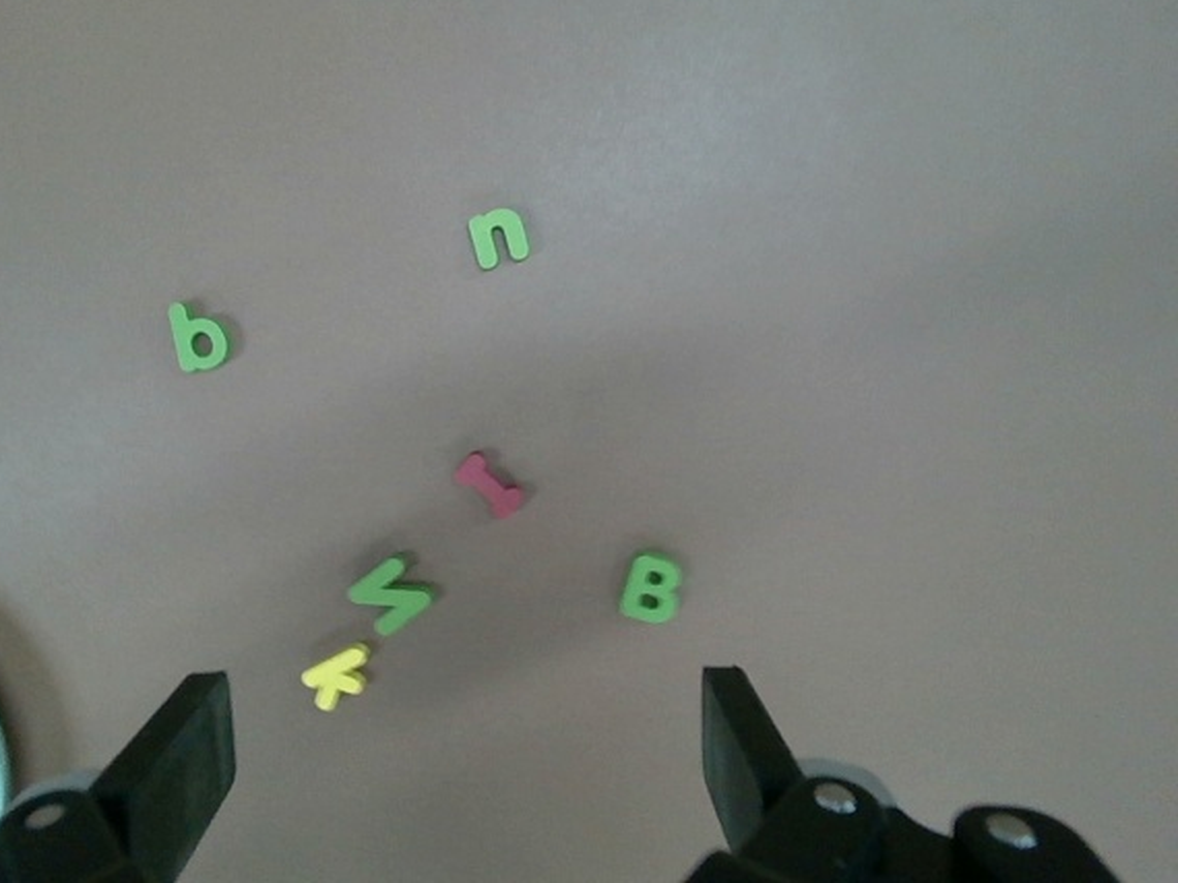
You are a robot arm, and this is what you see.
(1) is the green letter at column 652, row 577 thinner than 40 mm across
Yes or no?
Solution: Yes.
